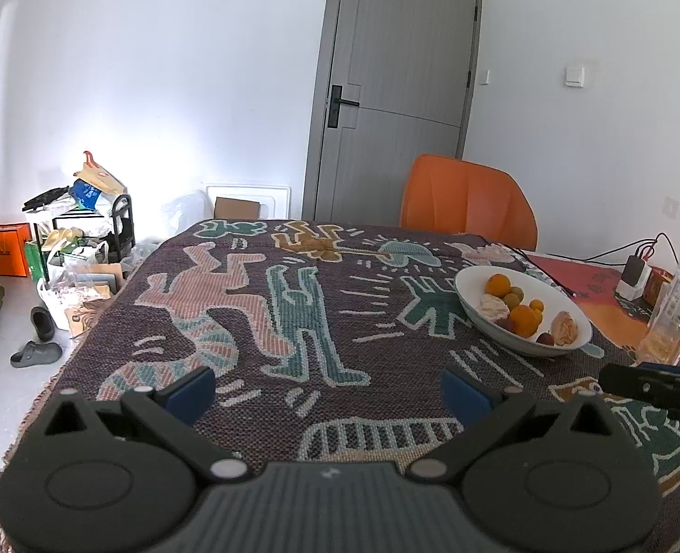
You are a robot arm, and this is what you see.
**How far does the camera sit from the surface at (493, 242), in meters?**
0.718 m

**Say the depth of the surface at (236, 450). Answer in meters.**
0.211 m

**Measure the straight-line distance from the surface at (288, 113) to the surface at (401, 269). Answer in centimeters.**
143.5 cm

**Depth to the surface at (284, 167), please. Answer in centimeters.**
175.9 cm

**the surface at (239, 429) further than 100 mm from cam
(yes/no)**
yes

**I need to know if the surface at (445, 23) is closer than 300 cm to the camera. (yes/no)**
yes

